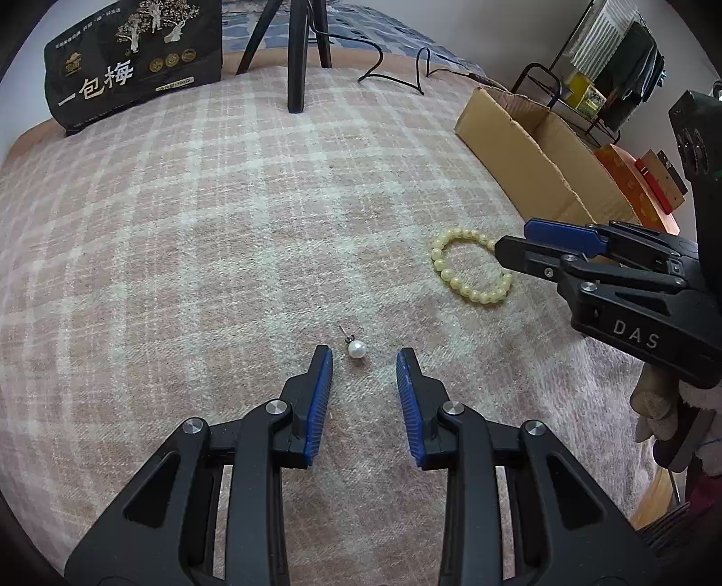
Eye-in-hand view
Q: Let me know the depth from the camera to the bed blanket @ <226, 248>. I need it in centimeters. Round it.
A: 14 centimeters
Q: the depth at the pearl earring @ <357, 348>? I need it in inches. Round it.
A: 5 inches
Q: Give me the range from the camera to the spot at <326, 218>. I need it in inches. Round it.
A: 6 inches
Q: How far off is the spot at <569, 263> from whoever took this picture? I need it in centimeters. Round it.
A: 10 centimeters
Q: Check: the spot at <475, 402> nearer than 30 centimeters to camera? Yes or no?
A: yes
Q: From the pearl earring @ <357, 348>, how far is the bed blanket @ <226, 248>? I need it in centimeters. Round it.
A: 9 centimeters
